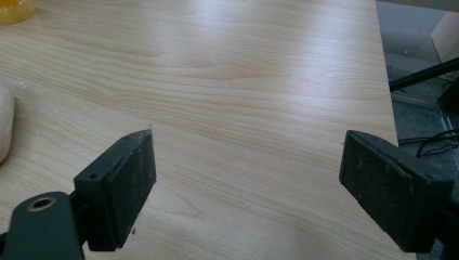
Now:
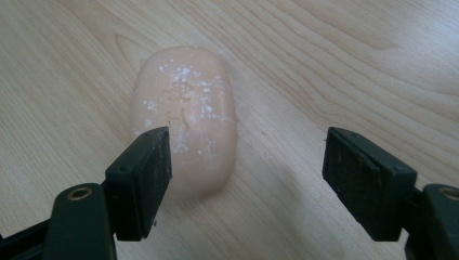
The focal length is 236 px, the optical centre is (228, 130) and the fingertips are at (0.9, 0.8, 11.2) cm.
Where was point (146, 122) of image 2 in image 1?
out of view
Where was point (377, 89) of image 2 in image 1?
[152, 75]
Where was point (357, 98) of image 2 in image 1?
[137, 83]
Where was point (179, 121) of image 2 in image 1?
out of view
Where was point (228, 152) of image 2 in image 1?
out of view
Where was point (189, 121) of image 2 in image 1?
out of view
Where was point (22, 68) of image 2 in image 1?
out of view
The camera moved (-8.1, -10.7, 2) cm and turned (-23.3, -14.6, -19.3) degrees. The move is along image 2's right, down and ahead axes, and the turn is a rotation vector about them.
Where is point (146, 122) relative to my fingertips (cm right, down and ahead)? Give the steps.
In image 1: out of view, so can't triangulate
Depth by eye ≈ 12.0 cm
Right of the camera = (x − centre x) × depth / focal length = (146 − 228) × 12.0 / 236 = -4.2 cm
Down from the camera = (y − centre y) × depth / focal length = (122 − 130) × 12.0 / 236 = -0.4 cm
Offset = (right, down, depth) − fingertips = (-4.2, -0.4, 12.0) − (0.9, 0.8, 11.2) = (-5.1, -1.2, 0.8) cm
Between the fingers? no
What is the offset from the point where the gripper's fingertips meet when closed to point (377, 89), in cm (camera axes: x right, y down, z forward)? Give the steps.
In image 1: (152, 75)
Lens distortion: small
Corrected for the turn = (152, 75) rotated by (23.3, 14.6, 19.3) degrees = (249, -55)
Shift in y = -55 − 89 = -144 px
Pixels from centre = -55 − 130 = -185 px
Depth = (focal length × move down − pixels from centre × move ahead) / shift = (236 × (-10.7) − (-185) × 2) / (-144) = (-2525.2 − (-370)) / (-144) = -2155.2 / (-144) = 15.0 cm
Right of the camera = (x − centre x) × depth / focal length = (377 − 228) × 15.0 / 236 = 9.5 cm
Down from the camera = (y − centre y) × depth / focal length = (89 − 130) × 15.0 / 236 = -2.6 cm
Offset = (right, down, depth) − fingertips = (9.5, -2.6, 15.0) − (0.9, 0.8, 11.2) = (8.6, -3.4, 3.8) cm
Between the fingers? no
